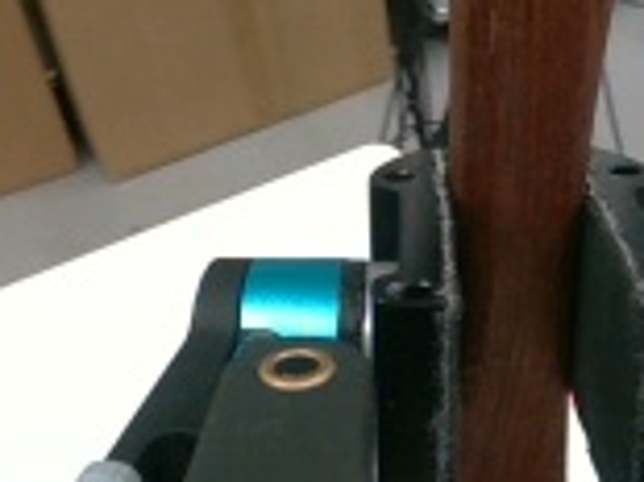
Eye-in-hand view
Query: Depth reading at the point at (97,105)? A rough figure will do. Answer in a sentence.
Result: The camera is 6 feet from the point at (97,105).
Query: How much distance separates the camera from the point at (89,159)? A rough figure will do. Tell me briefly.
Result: Estimated at 7 feet.
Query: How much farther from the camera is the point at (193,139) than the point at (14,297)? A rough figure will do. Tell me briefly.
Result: 5 feet farther.
